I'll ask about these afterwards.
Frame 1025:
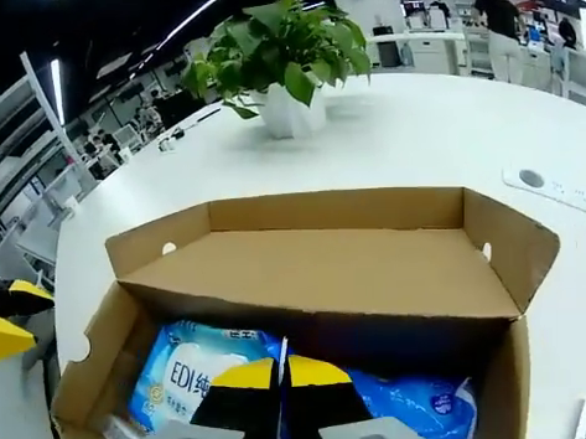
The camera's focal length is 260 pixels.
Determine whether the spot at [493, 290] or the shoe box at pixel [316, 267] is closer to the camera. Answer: the spot at [493, 290]
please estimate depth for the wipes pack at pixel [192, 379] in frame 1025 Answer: 14 cm
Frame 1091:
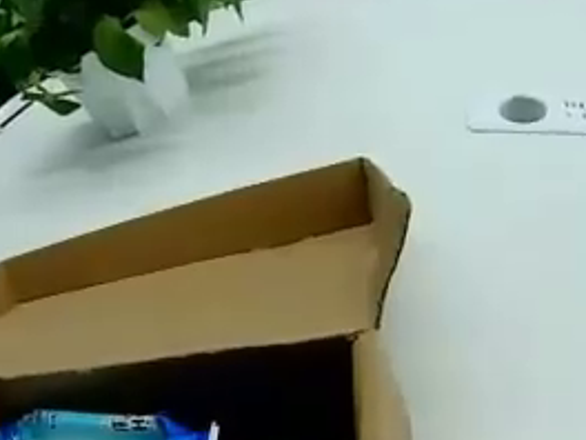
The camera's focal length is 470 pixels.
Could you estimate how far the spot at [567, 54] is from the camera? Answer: 38 cm
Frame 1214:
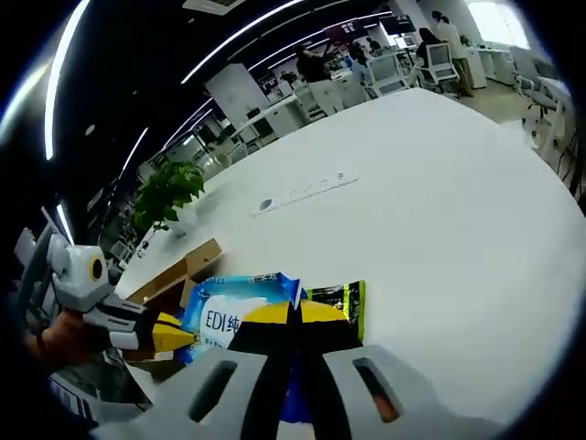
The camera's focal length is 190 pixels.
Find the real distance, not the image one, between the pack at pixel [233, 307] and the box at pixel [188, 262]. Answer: 21 cm
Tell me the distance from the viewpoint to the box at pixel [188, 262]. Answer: 30 cm
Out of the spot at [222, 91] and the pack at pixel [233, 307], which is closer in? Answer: the pack at pixel [233, 307]
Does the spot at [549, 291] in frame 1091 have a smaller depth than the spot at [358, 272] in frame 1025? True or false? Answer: false
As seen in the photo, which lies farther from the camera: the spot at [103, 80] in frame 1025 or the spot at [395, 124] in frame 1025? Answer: the spot at [103, 80] in frame 1025
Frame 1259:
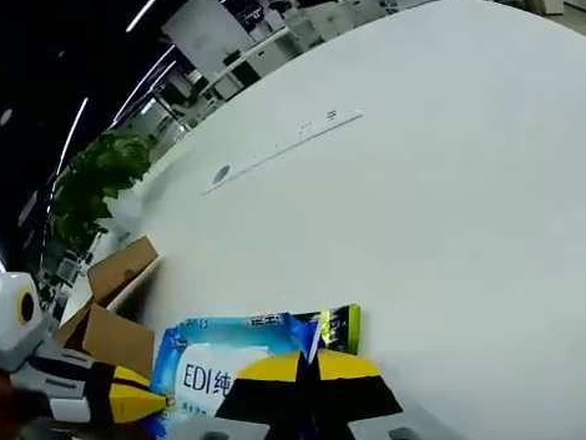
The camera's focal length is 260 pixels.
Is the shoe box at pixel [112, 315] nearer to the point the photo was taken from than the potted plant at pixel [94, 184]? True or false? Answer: true
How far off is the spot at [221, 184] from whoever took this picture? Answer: 42 cm
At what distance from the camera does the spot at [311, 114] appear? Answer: 38 cm
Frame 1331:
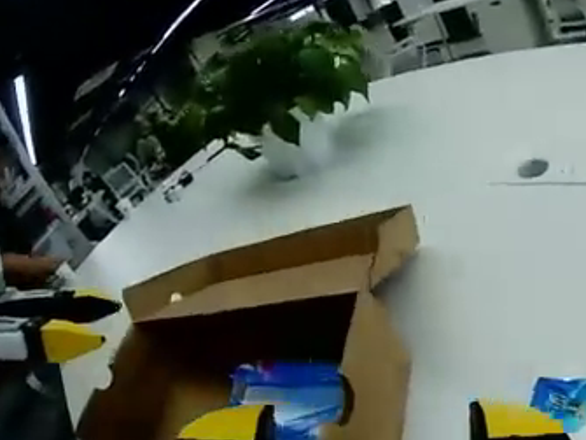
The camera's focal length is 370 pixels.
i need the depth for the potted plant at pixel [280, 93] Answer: 60 cm
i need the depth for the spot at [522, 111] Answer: 48 cm
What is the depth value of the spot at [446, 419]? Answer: 21 cm
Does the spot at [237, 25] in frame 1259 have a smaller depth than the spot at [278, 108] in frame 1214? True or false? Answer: false
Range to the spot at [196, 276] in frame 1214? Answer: 45 cm
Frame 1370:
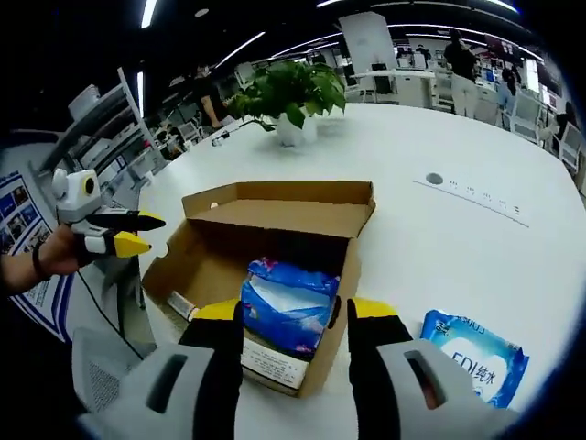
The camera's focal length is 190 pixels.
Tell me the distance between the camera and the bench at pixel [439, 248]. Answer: 22 cm
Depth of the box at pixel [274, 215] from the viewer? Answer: 28 cm
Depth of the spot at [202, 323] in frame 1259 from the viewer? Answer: 17 cm
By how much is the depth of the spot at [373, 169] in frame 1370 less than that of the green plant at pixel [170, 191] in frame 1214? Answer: 22 cm
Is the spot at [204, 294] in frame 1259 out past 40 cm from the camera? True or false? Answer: false
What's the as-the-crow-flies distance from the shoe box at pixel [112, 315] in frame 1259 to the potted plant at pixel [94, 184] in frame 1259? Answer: 48 cm
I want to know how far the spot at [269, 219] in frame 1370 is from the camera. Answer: 26 cm
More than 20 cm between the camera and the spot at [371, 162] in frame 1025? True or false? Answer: true
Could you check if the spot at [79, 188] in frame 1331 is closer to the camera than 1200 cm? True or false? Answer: true
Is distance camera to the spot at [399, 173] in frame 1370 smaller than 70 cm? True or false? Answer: true
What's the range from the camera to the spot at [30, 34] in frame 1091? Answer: 42 cm
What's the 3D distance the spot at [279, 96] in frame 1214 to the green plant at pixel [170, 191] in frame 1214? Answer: 515 cm
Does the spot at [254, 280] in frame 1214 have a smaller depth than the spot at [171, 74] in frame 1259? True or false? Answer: true
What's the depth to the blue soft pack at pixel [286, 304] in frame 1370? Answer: 18 cm
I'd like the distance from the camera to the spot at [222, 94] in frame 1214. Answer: 446 cm
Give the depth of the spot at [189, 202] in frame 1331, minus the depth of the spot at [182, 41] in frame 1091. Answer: 18 cm
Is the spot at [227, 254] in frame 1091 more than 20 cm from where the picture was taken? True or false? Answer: true
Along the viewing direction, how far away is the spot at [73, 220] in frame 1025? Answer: 87 cm
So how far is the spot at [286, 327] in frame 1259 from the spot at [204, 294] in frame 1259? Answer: 17 cm
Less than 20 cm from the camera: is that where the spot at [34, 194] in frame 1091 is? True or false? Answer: false
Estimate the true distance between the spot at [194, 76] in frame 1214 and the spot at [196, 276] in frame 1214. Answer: 536 cm
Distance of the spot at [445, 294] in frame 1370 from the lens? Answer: 17 cm
